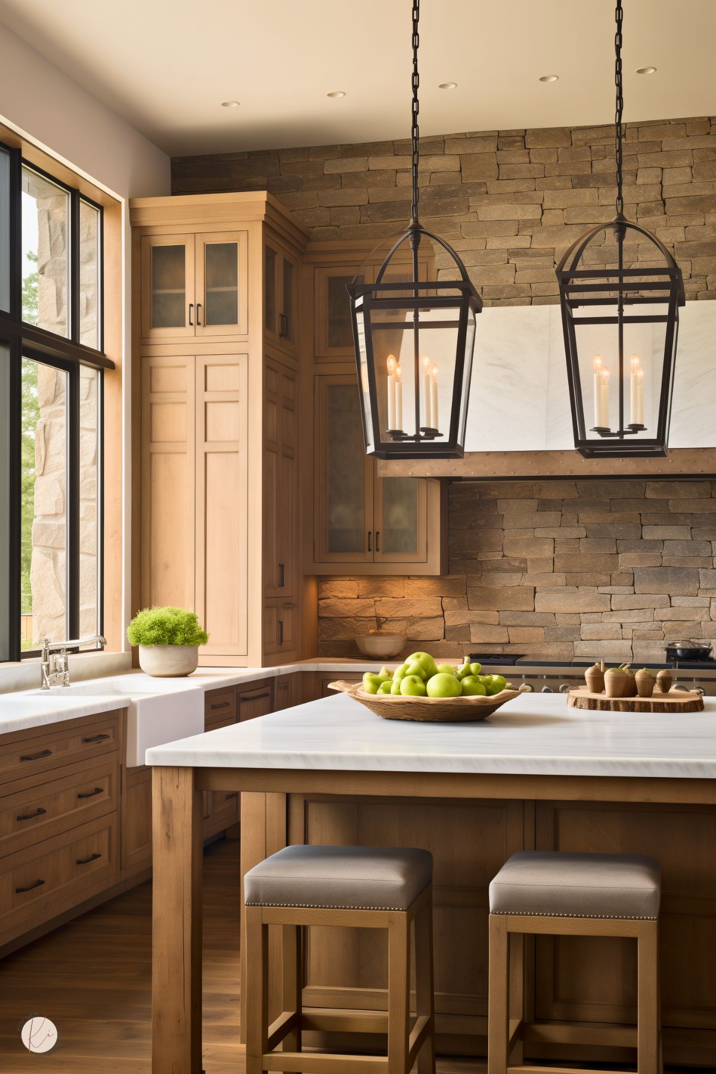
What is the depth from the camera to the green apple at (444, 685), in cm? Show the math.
Opposite edges: (426, 685), (460, 685)
Actual size across the line of sight ~ 8.7 cm
Size in the image = 460 - 426 = 34 px
Focal length ~ 1100 px
Depth = focal length * actual size / size in the image = 1100 * 8.7 / 34 = 281.5 cm
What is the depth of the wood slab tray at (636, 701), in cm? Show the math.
Opposite edges: (566, 698), (704, 702)
Actual size across the line of sight ~ 38.1 cm
Size in the image = sqrt((704 - 566)**2 + (702 - 698)**2) = 138 px
Depth = focal length * actual size / size in the image = 1100 * 38.1 / 138 = 303.7 cm
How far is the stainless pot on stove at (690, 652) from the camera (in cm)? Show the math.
Opposite edges: (663, 648), (712, 648)
Actual size across the line of sight ~ 23.9 cm
Size in the image = 712 - 663 = 49 px
Depth = focal length * actual size / size in the image = 1100 * 23.9 / 49 = 536.5 cm
